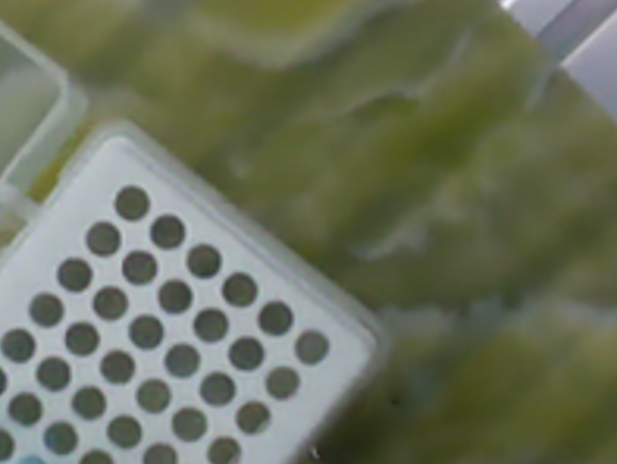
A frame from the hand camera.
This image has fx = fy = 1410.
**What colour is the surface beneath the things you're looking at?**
The surface is a mottled green with paler streaks.

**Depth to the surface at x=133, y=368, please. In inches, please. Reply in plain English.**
The camera sees the surface at x=133, y=368 at a depth of 12.6 inches.

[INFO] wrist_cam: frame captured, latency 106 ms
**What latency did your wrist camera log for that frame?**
The logged latency was 106 ms.

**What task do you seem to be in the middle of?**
Possibly handling a pipette tip rack

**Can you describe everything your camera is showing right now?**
A white rack with rows of round dark holes sits at the lower left, with part of a clear plastic piece beside it. They rest on a blurry, mottled green surface with paler streaks. A bit of something pale and greyish shows in the top right corner.

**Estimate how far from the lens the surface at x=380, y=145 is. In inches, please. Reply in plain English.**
From the lens, the surface at x=380, y=145 is about 14.9 inches away.

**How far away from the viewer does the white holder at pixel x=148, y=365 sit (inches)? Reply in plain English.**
The camera sees the white holder at pixel x=148, y=365 at a depth of 12.6 inches.

